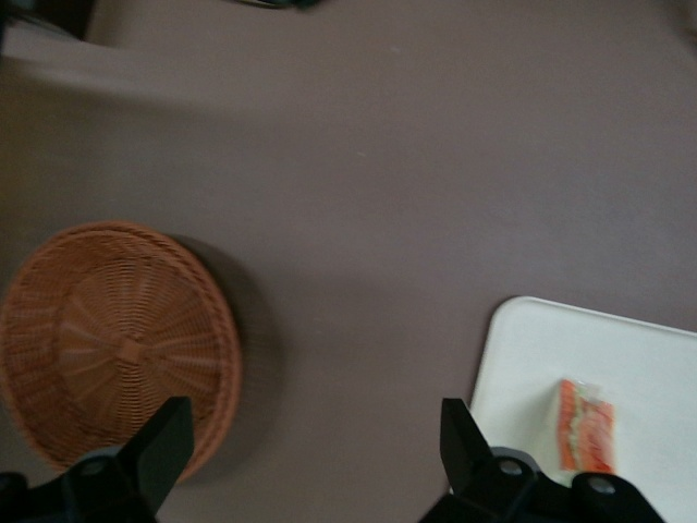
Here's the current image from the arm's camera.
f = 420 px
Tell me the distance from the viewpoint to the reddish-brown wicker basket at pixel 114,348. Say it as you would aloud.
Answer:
forty-nine centimetres
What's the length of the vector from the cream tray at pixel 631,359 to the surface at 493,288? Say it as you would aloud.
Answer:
fifteen centimetres
